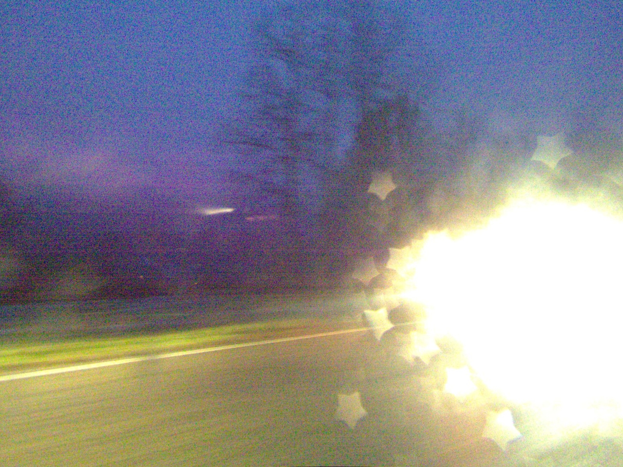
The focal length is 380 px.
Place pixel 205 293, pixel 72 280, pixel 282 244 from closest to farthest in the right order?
pixel 205 293 < pixel 72 280 < pixel 282 244

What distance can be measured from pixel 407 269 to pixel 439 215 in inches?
1067

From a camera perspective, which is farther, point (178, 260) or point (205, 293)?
point (178, 260)

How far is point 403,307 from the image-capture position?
7.99m

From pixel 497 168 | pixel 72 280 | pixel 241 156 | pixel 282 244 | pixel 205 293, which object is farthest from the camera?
pixel 497 168

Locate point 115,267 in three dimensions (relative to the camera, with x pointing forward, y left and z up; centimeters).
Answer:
(1758, 866, -145)

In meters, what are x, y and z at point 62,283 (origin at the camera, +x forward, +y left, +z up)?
(15.15, 9.44, -1.84)

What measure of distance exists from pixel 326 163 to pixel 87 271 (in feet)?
34.2

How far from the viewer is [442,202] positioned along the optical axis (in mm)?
14910

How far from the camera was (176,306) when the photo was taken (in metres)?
10.6

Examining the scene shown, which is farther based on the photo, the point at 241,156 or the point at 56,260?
the point at 241,156

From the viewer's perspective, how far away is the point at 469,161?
171 ft

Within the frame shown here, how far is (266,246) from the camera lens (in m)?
16.8

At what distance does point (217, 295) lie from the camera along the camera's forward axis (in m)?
12.8

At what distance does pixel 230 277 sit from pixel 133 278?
4.02 meters

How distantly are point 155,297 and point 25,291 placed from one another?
5844 millimetres

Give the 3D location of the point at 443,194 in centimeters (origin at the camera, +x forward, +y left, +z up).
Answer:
(1653, -580, 165)

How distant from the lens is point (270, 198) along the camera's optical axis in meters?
17.4

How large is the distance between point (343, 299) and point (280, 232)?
843 cm

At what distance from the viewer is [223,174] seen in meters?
17.2

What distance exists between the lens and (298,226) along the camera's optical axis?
1861 cm

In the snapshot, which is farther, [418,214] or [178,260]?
[418,214]

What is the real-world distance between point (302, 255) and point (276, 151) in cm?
579
